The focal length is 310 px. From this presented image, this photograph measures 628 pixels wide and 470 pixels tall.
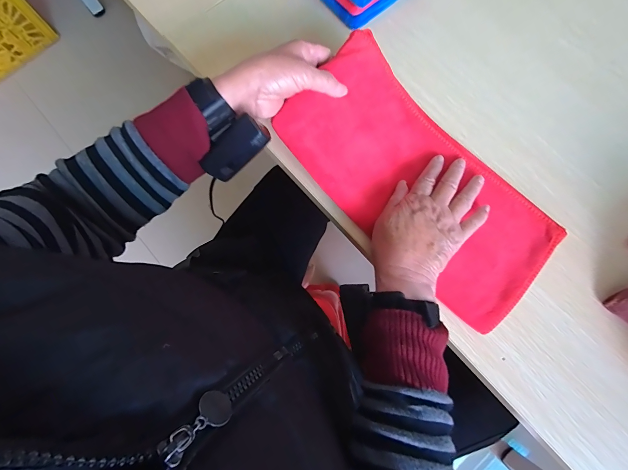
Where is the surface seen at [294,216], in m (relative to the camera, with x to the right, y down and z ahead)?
(-0.036, -0.035, 0.581)

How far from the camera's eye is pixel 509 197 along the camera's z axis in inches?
14.32

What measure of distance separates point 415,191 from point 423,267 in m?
0.09

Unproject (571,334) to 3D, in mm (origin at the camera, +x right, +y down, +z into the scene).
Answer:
(280, 109, 342)

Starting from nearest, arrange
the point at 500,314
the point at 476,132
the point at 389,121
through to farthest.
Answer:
the point at 500,314, the point at 389,121, the point at 476,132

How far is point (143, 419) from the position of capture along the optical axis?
130mm

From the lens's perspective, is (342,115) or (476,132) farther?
(476,132)

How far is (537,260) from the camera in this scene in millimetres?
342

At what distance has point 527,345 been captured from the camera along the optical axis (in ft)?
1.11

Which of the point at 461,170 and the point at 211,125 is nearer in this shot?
the point at 211,125

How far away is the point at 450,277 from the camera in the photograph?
33.9 centimetres

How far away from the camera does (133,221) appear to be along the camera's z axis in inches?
13.08

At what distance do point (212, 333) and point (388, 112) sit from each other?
304 millimetres

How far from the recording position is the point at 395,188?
1.190 ft

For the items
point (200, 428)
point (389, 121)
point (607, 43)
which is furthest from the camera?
point (607, 43)

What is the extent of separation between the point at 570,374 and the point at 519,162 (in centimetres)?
24.5

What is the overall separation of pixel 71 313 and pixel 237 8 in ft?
3.27

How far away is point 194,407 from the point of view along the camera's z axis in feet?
0.47

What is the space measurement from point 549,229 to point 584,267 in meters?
0.07

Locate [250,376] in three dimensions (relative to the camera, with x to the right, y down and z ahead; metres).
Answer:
(-0.036, 0.080, 0.176)

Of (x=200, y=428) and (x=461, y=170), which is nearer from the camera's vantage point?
(x=200, y=428)

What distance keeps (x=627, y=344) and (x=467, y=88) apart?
1.163 ft

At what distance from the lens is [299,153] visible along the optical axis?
0.35 meters
